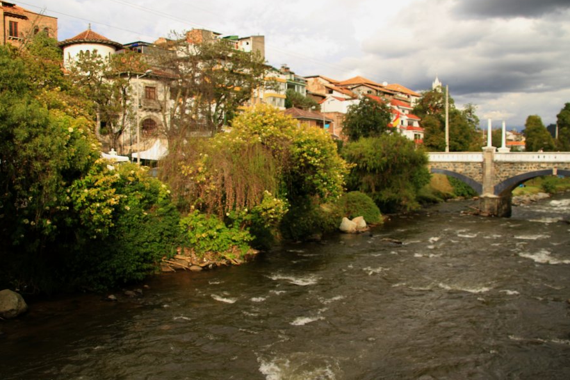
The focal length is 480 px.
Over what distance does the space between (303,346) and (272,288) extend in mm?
6192

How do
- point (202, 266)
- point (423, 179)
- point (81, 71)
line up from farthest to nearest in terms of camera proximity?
point (423, 179) → point (81, 71) → point (202, 266)

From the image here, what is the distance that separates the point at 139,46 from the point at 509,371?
5366 centimetres

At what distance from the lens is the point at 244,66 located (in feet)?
136

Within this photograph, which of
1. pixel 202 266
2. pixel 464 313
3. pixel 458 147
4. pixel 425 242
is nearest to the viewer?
pixel 464 313

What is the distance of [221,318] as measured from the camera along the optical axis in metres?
16.8

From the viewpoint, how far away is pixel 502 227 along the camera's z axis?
36522 mm

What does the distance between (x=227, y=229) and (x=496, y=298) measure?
1313cm

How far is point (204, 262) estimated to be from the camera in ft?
78.0

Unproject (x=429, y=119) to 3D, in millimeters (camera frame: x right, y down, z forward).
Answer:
(21539, -10505, 70734)

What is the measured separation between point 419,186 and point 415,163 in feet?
10.1

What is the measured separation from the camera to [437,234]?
33.4 meters

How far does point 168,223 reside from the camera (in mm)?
23139

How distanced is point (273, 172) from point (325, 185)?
5.27 metres

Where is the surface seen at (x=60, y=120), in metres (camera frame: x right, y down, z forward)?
(-8.48, -2.61, 18.20)

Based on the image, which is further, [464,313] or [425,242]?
[425,242]

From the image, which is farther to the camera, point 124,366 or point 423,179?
point 423,179

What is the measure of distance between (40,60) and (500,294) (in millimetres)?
28451

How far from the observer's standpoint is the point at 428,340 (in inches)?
586

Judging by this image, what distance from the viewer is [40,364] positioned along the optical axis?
13.3 meters

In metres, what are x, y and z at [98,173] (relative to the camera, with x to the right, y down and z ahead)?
(-7.40, -0.66, 19.05)

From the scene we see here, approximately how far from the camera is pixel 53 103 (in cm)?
2192

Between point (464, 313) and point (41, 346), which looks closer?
point (41, 346)
